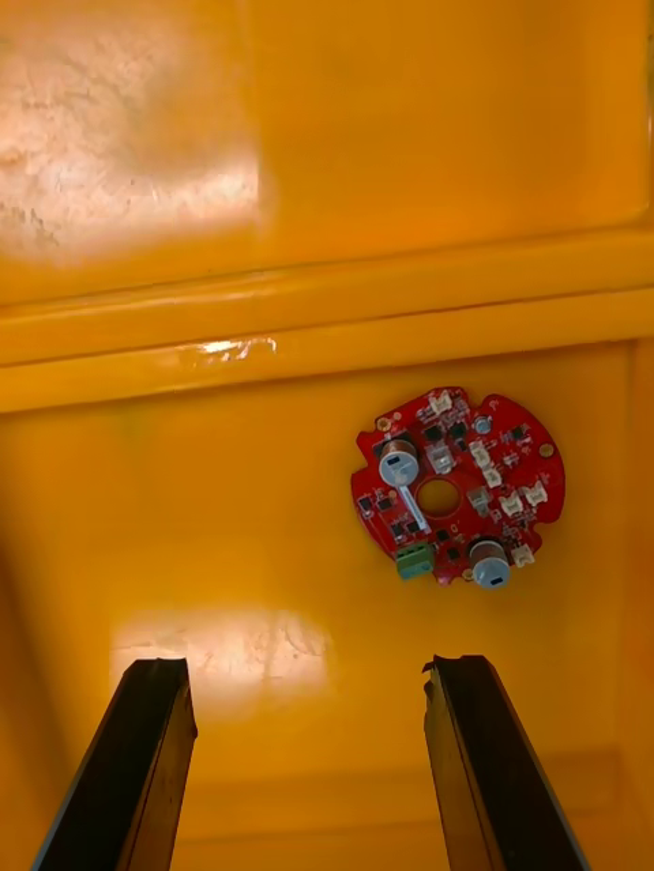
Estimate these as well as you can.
Query: In this photo, with respect to the red circuit board at 521,452, does the yellow bin at 205,270 appear left or right?
Result: left
Query: Which direction, right or left, gets the yellow bin at 205,270 over to the green connector?
Result: right
Query: Image-space vertical direction needed to move the yellow bin at 205,270 onto the red circuit board at 521,452: up or down?
Result: down
Query: In terms of width, is the green connector larger than 0.3 inches? (yes/no)
Result: yes
Query: In the wrist camera image, which vertical direction is the yellow bin at 205,270 from the green connector? Reply with down or up.
Result: up
